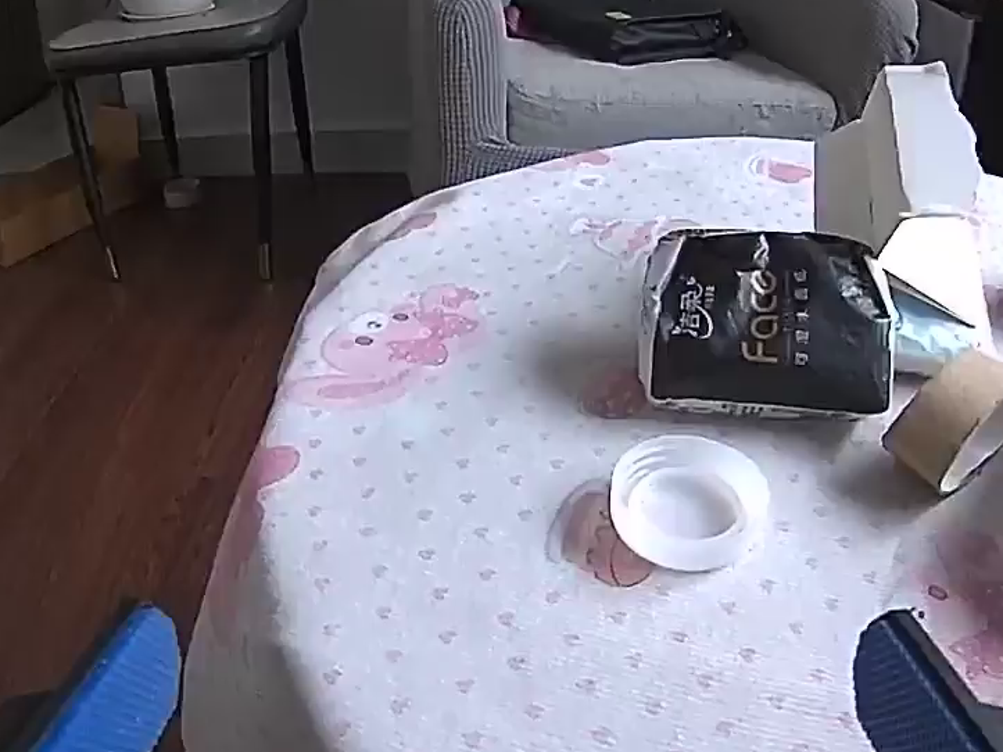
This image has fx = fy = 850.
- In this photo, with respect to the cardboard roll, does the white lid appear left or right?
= left
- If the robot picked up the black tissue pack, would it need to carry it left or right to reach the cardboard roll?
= right
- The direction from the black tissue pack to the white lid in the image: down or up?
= down
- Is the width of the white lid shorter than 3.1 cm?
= no
